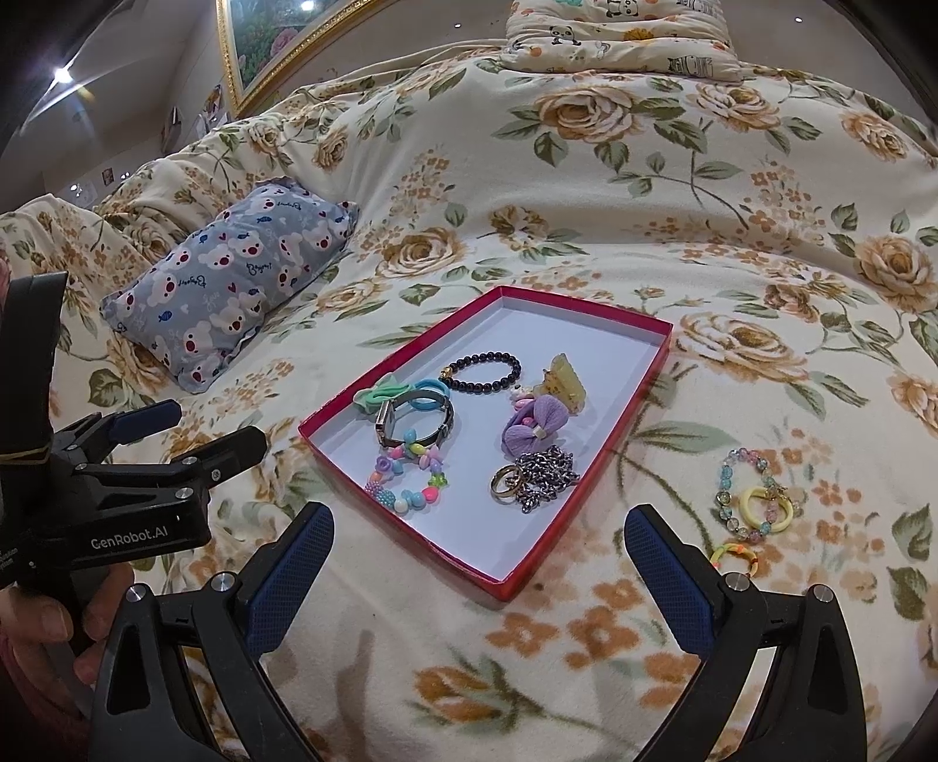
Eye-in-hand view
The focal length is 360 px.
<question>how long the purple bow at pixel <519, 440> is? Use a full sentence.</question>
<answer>The object referred to as the purple bow at pixel <519, 440> is roughly 2 inches long.</answer>
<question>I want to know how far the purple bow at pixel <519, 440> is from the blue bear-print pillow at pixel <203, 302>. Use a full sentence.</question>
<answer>The Euclidean distance from the purple bow at pixel <519, 440> to the blue bear-print pillow at pixel <203, 302> measures 24 inches.</answer>
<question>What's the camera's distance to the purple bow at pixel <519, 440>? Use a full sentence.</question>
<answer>The distance between the lens and the purple bow at pixel <519, 440> is 10 inches.</answer>
